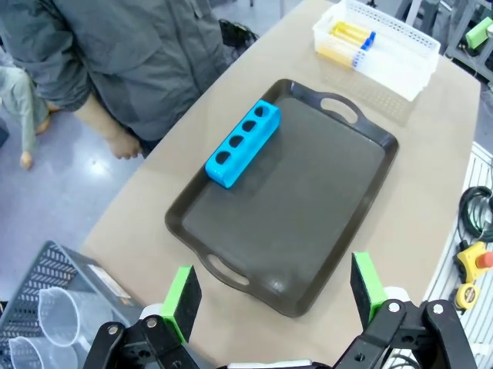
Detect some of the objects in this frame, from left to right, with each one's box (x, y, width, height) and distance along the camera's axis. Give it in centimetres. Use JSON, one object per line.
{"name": "gray plastic basket", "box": [0, 241, 143, 128], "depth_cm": 40.4}
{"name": "clear plastic measuring cup", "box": [39, 288, 73, 63], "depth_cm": 40.5}
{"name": "dark brown tray", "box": [166, 80, 232, 237], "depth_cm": 46.9}
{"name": "blue block with holes", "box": [205, 100, 76, 88], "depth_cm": 46.1}
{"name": "white plastic basket", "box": [313, 0, 127, 101], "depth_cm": 60.4}
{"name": "yellow object", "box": [317, 46, 35, 22], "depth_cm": 58.8}
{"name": "yellow object", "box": [330, 21, 41, 25], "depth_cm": 59.8}
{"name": "yellow object", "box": [330, 28, 32, 20], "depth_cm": 61.2}
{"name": "yellow object", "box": [455, 283, 26, 27], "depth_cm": 47.3}
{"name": "yellow object", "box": [457, 241, 33, 42], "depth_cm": 49.4}
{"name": "coiled black cable", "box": [458, 186, 35, 57], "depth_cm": 57.4}

